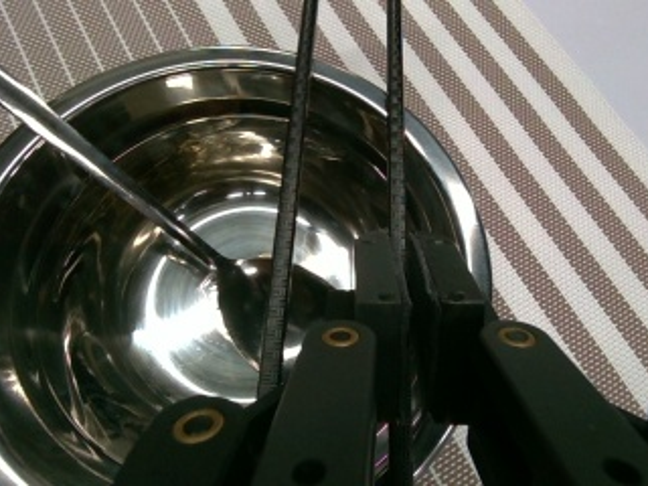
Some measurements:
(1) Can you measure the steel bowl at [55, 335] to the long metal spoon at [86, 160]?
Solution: About 5.0 centimetres
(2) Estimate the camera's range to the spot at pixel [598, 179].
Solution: About 18.6 centimetres
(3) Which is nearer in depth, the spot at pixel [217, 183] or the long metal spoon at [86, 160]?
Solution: The long metal spoon at [86, 160]
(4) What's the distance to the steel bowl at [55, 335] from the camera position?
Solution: About 13.2 centimetres
